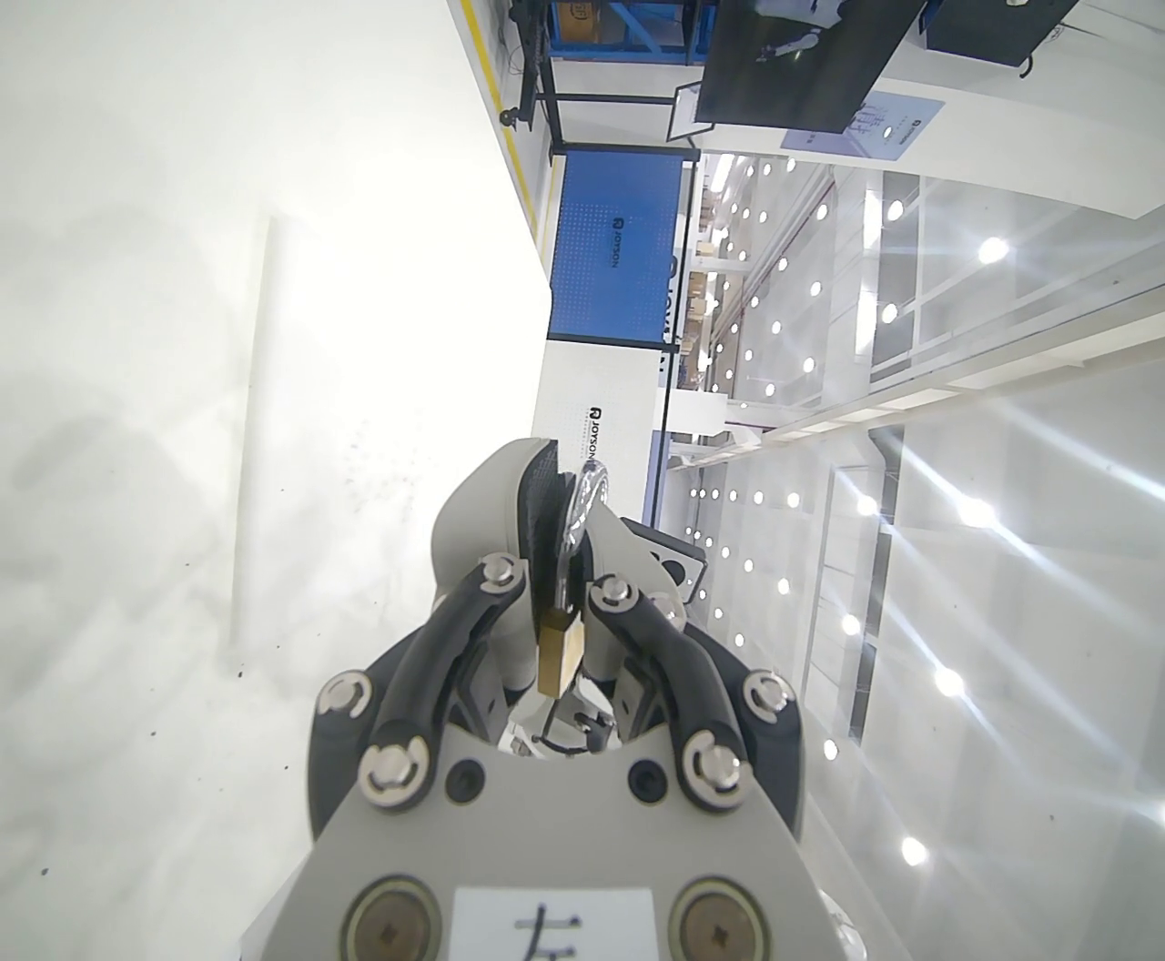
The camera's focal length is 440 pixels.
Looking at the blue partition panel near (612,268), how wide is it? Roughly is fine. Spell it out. Nine hundred sixty-seven millimetres.
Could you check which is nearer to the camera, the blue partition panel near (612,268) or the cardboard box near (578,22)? The cardboard box.
